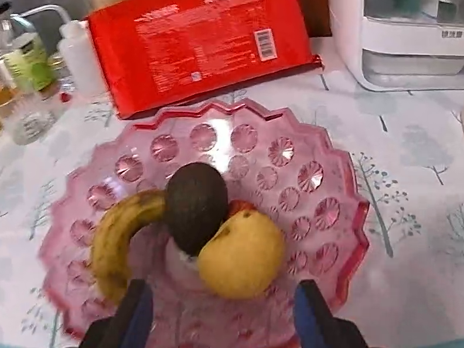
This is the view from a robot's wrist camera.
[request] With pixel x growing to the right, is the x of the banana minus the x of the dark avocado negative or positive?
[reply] Negative.
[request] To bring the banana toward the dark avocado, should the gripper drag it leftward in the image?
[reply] No.
